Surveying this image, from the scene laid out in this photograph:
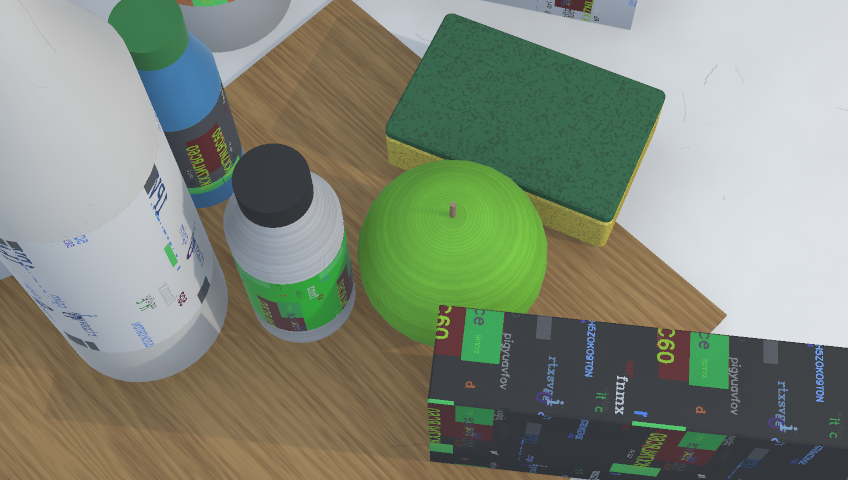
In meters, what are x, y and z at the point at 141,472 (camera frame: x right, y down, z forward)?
(-0.124, 0.102, 0.531)

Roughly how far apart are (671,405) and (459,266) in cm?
10.2

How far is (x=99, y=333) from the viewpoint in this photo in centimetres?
49.2

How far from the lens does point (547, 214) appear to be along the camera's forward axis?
22.23 inches

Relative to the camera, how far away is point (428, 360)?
551mm

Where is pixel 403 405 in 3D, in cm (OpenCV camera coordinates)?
(-0.9, 7.4, 54.2)

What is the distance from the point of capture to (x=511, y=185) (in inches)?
20.34

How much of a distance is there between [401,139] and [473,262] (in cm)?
9.6

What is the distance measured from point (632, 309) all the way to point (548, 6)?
170mm

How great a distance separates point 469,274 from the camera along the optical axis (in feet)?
1.614

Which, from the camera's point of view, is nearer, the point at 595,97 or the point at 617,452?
the point at 617,452

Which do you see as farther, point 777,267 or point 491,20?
point 491,20

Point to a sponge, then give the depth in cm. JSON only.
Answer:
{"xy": [528, 123], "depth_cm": 56.4}

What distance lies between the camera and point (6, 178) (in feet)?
1.232

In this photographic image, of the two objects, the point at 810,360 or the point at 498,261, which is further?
the point at 498,261

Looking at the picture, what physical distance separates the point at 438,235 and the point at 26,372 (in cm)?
20.6

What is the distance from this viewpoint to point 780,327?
557 millimetres

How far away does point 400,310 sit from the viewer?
50.5 centimetres
